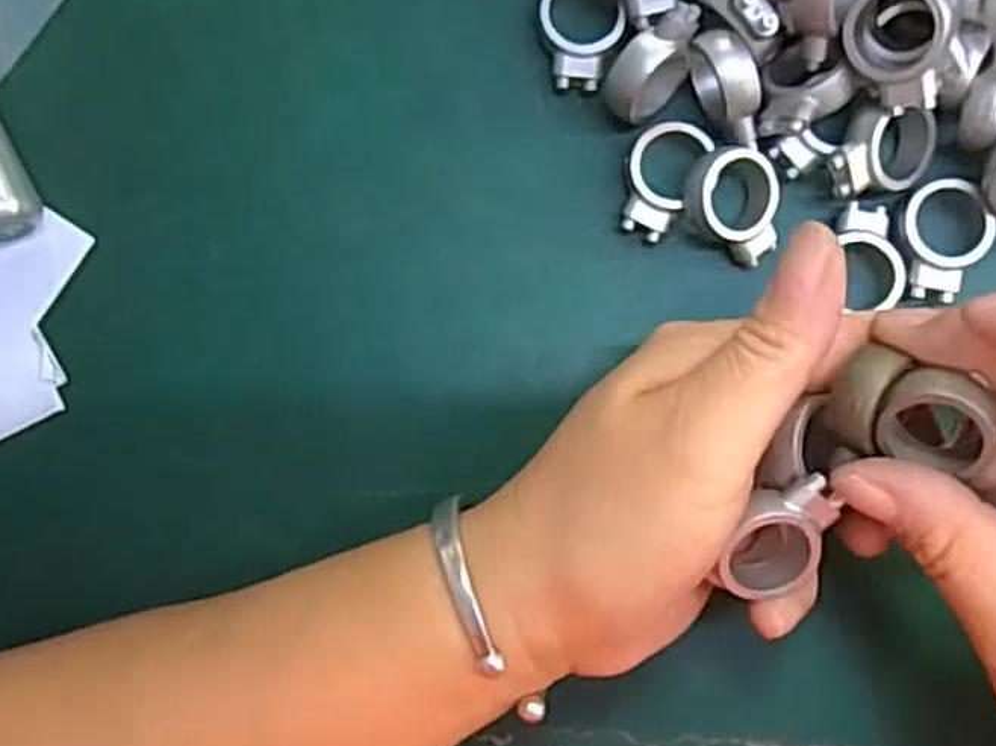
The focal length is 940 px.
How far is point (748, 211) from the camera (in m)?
0.256
